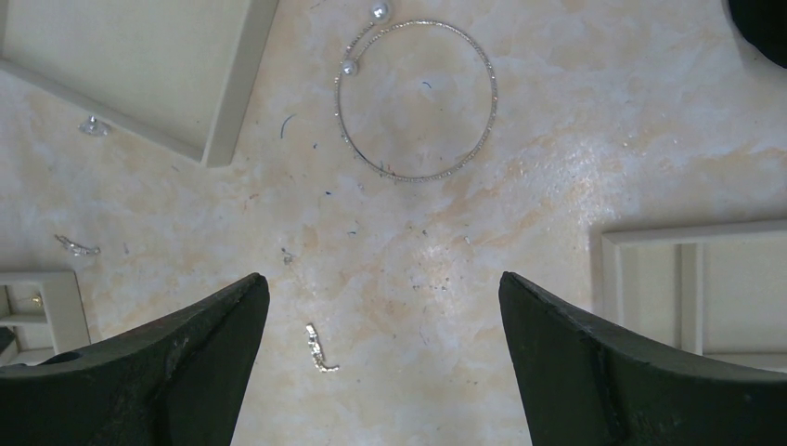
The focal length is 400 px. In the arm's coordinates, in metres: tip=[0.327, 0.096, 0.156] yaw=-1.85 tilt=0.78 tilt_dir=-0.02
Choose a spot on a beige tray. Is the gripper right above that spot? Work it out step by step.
Beige tray: pixel (148, 60)
Going straight down, the gripper lands at: (434, 232)
Error right in the picture ≈ -0.224 m
Error up in the picture ≈ 0.127 m
Picture right, in the arm's axes = (cos(yaw), sin(yaw)) = (cos(-1.85), sin(-1.85)) = (-0.276, -0.961)
Picture up, in the arm's axes = (-sin(yaw), cos(yaw)) = (0.961, -0.276)
Move = error right * picture right + error up * picture up = -0.224 * (-0.276, -0.961) + 0.127 * (0.961, -0.276) = (0.184, 0.180) m
New position = tip + move = (0.327, 0.096) + (0.184, 0.180) = (0.511, 0.276) m
Distance to move = sqrt(0.184^2 + 0.180^2) = 0.257 m
Lined up (within 0.02 m)? 0.257 >= 0.02, so no
